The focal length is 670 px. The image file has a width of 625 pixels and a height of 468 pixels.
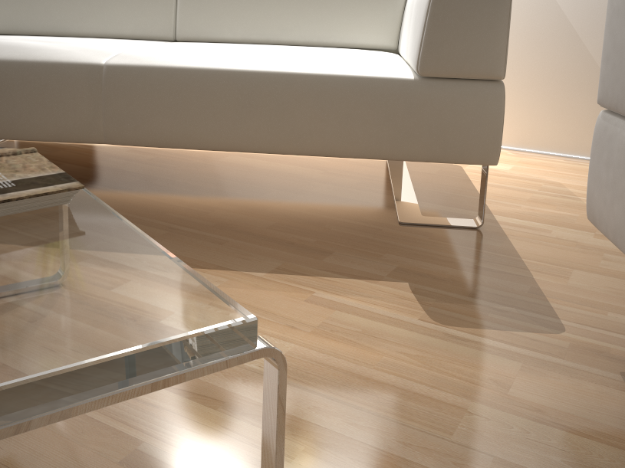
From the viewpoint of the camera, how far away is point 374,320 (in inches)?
46.1

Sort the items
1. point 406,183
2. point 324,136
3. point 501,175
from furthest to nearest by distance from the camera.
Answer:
point 501,175, point 406,183, point 324,136

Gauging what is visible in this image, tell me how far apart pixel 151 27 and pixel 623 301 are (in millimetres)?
1485

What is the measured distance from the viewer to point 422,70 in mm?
1401

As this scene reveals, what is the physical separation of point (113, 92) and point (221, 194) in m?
0.48

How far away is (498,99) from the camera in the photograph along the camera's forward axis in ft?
4.63

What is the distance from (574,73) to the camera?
2.39 meters

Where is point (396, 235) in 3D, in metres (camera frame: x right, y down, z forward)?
(0.19, 0.00, 1.58)

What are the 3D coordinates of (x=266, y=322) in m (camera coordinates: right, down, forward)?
(-0.08, 0.14, 1.14)

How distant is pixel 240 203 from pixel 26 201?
981 millimetres

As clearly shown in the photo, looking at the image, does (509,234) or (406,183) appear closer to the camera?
(509,234)

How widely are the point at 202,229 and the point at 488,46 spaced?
754 mm

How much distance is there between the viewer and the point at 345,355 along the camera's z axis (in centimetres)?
106

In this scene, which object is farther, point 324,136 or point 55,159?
point 55,159

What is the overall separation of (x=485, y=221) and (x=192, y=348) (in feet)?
4.15

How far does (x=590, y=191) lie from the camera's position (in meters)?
1.09

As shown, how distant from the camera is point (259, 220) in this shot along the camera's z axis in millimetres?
1641

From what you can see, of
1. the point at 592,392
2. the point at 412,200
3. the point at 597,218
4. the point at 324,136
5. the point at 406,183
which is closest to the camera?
the point at 592,392

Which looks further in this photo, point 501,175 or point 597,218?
point 501,175

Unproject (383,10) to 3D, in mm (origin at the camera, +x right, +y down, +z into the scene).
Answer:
(213, -666, 1942)

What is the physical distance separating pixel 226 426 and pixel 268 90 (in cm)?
78

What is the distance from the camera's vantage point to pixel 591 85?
2.38 m

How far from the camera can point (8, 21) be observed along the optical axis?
2.02 m
